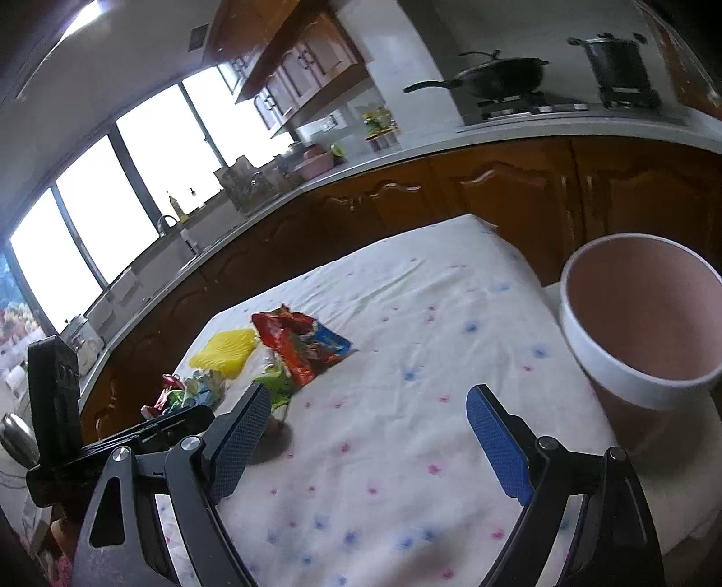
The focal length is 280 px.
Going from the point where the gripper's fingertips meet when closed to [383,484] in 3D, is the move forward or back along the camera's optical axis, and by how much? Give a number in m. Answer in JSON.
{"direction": "forward", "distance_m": 0.038}

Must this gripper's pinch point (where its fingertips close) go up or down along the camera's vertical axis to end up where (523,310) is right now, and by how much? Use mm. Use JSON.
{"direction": "up", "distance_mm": 36}

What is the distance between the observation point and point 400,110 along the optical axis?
3.226ft

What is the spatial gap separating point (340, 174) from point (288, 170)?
827 mm

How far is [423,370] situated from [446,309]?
80 mm

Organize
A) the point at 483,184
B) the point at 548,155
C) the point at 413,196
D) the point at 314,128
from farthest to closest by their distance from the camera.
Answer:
1. the point at 314,128
2. the point at 413,196
3. the point at 483,184
4. the point at 548,155

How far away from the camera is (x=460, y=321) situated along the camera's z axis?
0.856ft

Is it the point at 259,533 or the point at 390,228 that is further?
the point at 390,228

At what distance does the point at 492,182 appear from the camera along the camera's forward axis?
25.78 inches

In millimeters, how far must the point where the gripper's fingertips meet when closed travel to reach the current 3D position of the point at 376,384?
125

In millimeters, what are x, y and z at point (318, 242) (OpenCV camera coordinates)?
(-275, -388, 1542)

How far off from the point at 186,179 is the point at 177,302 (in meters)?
1.055

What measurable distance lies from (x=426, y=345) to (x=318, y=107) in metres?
1.927

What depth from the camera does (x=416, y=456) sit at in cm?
17.5

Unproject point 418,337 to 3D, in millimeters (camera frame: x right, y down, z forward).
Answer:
(52, 27, 272)

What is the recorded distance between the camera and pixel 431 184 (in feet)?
2.691

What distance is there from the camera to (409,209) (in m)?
0.976

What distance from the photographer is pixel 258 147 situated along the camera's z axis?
1804 mm

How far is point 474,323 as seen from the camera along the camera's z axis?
24.9 centimetres

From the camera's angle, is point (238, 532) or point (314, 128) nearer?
point (238, 532)

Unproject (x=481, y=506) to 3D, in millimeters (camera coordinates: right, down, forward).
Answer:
(69, 117, 125)

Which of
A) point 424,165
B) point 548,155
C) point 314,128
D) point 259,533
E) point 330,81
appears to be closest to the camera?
point 259,533

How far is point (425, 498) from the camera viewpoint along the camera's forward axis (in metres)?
0.146

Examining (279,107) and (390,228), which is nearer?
(390,228)

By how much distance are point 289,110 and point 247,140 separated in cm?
57.4

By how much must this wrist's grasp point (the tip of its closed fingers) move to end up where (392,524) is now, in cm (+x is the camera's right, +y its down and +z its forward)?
(1.6, 10.1, 1.0)

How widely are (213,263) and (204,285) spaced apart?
0.399 ft
